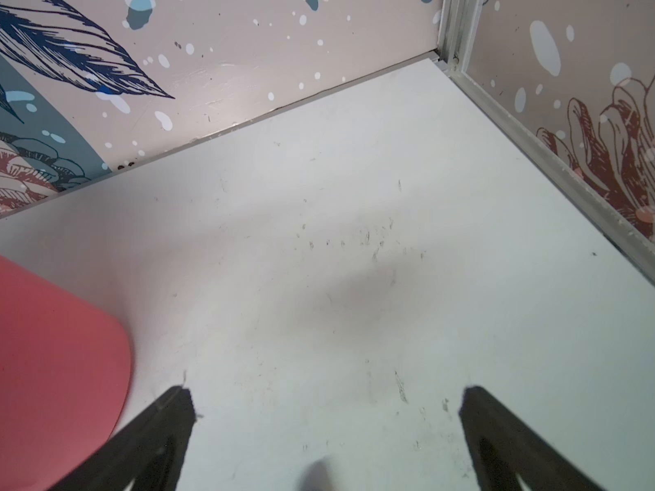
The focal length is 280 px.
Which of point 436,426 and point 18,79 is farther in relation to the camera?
point 18,79

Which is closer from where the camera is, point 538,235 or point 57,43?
point 538,235

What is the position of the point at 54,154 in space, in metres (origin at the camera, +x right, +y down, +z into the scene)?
(-0.404, -0.125, 0.405)

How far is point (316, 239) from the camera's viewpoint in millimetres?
297

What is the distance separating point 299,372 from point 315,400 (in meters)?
0.03

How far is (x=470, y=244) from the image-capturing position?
0.27 m

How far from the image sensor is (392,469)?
197mm

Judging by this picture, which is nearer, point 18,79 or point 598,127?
point 598,127

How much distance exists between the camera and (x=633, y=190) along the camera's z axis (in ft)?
0.94

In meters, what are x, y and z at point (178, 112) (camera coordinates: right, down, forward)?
(-0.227, -0.189, 0.416)

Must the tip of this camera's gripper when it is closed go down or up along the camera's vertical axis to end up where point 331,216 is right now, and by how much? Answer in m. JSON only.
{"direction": "up", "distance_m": 0.080}

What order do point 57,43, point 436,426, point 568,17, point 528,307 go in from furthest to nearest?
point 57,43, point 568,17, point 528,307, point 436,426

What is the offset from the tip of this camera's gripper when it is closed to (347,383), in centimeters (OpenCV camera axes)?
(1.6, 5.6, 13.1)

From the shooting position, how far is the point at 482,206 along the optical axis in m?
0.28

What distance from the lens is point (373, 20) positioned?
1.355 ft

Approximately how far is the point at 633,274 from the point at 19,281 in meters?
0.46

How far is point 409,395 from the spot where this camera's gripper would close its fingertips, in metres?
0.15

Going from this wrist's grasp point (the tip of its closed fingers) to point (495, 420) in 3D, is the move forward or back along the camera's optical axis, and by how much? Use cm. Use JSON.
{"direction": "back", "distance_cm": 1.9}

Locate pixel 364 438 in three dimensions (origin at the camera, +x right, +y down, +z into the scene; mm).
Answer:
(28, 135, 208)

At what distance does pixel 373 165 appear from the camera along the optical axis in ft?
1.09

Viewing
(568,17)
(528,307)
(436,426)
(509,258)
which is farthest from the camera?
(568,17)

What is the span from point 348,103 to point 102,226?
0.36m

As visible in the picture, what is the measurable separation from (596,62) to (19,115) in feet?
2.25

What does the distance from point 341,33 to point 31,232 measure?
509 mm

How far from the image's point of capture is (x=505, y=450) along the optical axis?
0.07 metres

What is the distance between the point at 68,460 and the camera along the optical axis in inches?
7.85

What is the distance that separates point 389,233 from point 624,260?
20.0 cm
